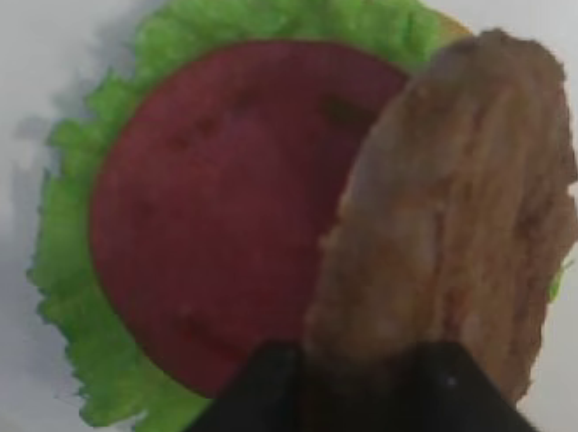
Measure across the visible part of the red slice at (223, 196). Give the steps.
Physical size ≈ 7.8 cm
Edge pixels: (154, 362), (288, 41)
Size in pixels = √((288 − 154)² + (362 − 41)²) = 348 px
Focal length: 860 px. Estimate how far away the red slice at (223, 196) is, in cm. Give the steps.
Depth = focal length × physical size ÷ size in pixels = 860 × 7.8 ÷ 348 = 19.3 cm
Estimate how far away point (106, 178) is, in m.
0.186
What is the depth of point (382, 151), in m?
0.119
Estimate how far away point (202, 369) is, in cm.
19.5
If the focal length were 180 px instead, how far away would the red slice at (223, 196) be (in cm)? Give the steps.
Depth = focal length × physical size ÷ size in pixels = 180 × 7.8 ÷ 348 = 4.0 cm
